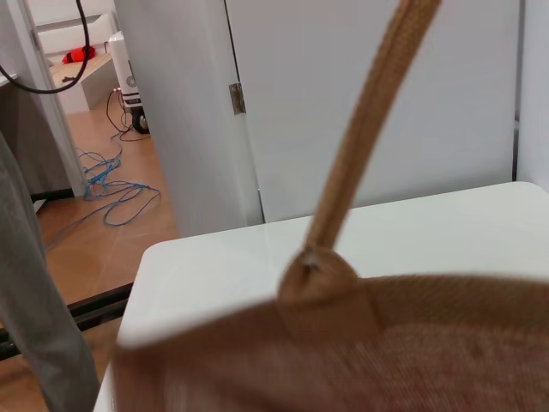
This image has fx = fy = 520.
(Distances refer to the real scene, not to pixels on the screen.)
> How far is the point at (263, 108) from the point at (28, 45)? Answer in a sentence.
My estimate is 2.14 m.
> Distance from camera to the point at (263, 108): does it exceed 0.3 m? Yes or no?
yes
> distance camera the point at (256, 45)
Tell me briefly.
Depth: 0.70 m.
